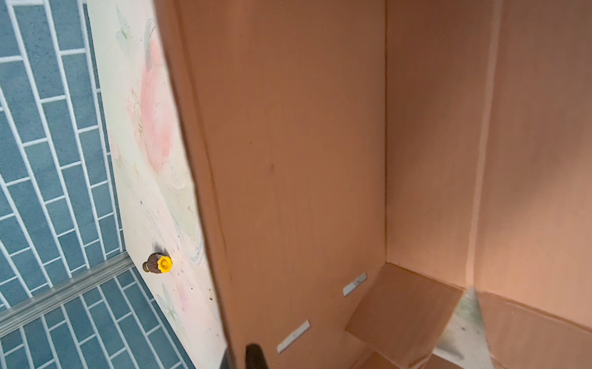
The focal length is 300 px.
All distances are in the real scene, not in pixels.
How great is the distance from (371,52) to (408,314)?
11.4cm

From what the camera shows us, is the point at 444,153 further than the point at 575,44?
Yes

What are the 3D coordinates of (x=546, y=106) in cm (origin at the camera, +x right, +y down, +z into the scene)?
(8.1, -2.4, 11.7)

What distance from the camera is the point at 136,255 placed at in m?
0.641

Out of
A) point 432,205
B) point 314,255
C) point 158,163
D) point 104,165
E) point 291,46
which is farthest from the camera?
point 104,165

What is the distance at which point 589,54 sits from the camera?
107 mm

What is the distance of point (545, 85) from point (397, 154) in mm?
55

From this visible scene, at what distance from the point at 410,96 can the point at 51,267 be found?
2.479 feet

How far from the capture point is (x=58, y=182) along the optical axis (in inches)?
18.90

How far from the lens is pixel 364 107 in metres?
0.140

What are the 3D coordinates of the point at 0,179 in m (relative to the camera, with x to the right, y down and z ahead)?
(-0.473, -0.008, 0.402)

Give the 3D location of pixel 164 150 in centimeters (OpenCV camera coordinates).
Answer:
(-16.4, -3.9, 34.7)

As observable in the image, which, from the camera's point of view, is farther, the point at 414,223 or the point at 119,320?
the point at 119,320

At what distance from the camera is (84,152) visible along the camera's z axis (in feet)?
1.600

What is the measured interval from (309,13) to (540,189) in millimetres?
101

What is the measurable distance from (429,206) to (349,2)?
9.2 centimetres

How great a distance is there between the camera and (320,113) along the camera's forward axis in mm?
121

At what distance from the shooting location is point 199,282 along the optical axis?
40.5 centimetres

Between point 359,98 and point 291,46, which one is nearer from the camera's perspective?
point 291,46

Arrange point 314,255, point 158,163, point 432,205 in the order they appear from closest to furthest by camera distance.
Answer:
point 314,255 → point 432,205 → point 158,163

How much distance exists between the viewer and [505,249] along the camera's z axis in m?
0.139

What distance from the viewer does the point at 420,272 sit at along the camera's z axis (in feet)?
0.550

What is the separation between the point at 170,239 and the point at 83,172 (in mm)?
246
